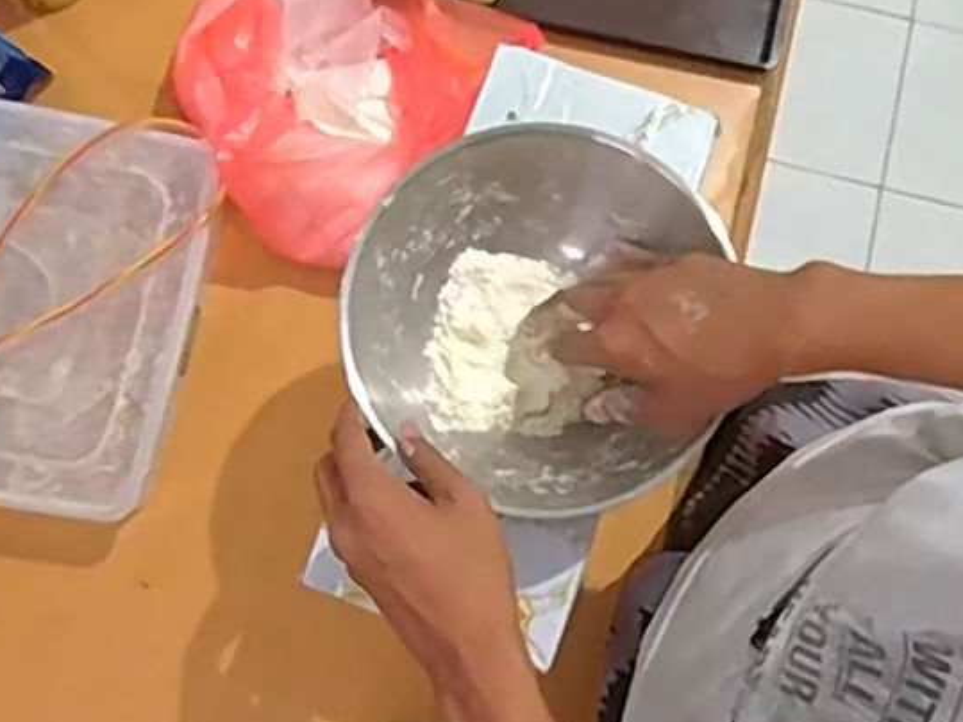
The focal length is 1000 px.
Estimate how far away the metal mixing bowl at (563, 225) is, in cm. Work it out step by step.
Opposite edges: (543, 121), (543, 519)
Actual size ≈ 23.3 cm
Size in the image = 519 - 121 = 398 px
Depth = focal length × actual size / size in the image = 1000 × 23.3 / 398 = 58.5 cm
